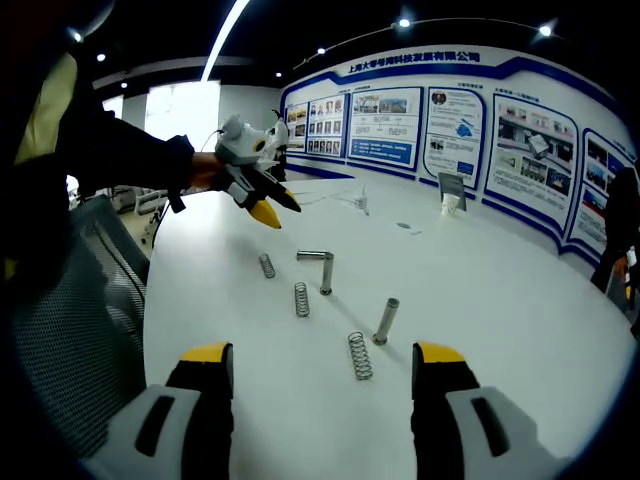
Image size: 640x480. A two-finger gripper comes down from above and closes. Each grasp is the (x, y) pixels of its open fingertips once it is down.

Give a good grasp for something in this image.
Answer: [[360, 316], [410, 330]]

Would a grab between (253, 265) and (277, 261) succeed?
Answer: Yes

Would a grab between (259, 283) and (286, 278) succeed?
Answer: No

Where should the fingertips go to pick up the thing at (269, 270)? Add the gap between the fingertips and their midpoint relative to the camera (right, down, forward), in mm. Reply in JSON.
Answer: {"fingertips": [[255, 267], [277, 265]], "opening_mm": 35, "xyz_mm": [-89, 30, 323]}

